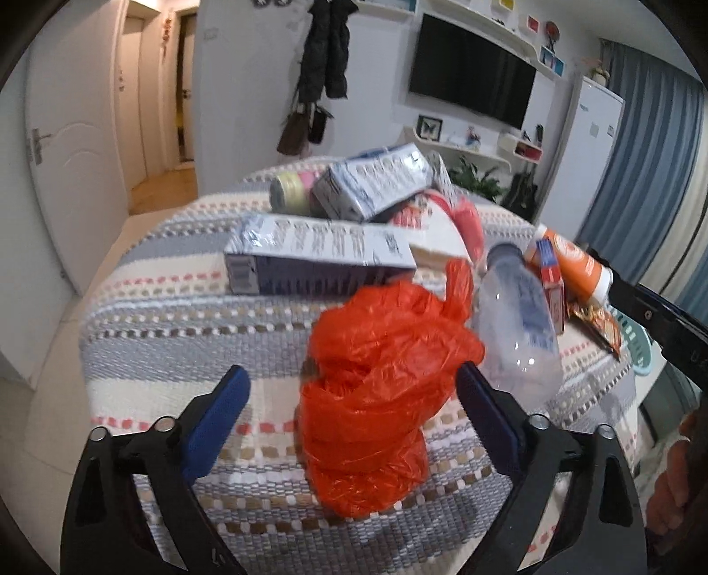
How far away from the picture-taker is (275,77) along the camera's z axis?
120.6cm

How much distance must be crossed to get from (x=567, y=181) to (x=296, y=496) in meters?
2.838

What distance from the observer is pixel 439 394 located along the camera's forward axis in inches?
4.56

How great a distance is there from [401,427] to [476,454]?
74 millimetres

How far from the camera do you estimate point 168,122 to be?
2.096 metres

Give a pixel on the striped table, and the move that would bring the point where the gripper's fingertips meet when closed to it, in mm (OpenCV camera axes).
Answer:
[185,354], offset (-111, 6, 21)

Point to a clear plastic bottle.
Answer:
[518,327]

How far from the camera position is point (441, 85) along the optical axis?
137.3 cm

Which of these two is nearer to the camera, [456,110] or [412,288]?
[412,288]

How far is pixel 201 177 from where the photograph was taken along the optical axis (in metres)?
1.529

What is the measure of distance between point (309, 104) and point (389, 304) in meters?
1.393

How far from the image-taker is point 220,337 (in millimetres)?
167

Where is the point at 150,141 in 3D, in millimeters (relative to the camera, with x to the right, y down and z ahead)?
(-2310, -1719, 2088)

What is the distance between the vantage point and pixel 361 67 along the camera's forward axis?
1.277 m

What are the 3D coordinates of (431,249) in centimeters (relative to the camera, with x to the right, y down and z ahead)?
(7.1, -4.0, 24.0)

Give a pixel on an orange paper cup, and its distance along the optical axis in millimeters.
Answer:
(575,265), 236 millimeters

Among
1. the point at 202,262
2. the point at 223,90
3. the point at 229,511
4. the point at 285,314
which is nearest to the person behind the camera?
the point at 229,511

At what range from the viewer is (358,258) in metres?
0.187

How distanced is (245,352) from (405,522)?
0.457ft

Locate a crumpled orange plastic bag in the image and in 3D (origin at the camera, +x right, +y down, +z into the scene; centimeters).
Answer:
[375,389], at (0.9, 3.9, 10.6)

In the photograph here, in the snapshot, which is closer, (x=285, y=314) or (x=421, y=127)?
(x=285, y=314)
